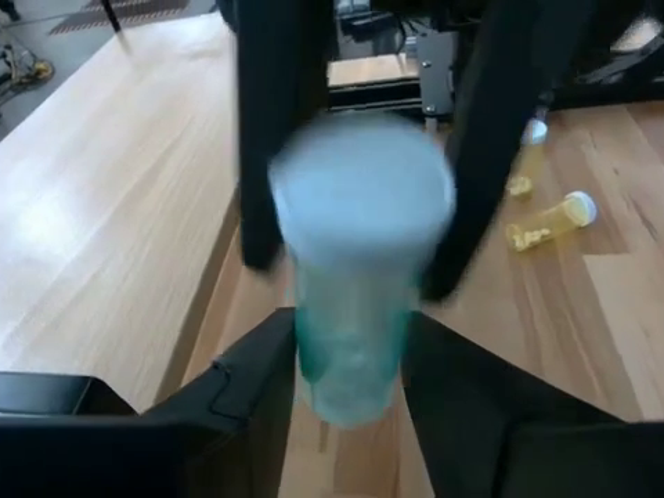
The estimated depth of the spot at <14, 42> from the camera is three hundred forty-two centimetres.
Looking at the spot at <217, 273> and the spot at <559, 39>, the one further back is the spot at <217, 273>.
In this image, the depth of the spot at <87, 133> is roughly twenty-eight centimetres.
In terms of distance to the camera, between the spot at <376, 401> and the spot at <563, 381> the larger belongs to the spot at <563, 381>.
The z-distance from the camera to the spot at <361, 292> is eight centimetres.
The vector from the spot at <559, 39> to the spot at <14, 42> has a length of four hundred forty-nine centimetres.
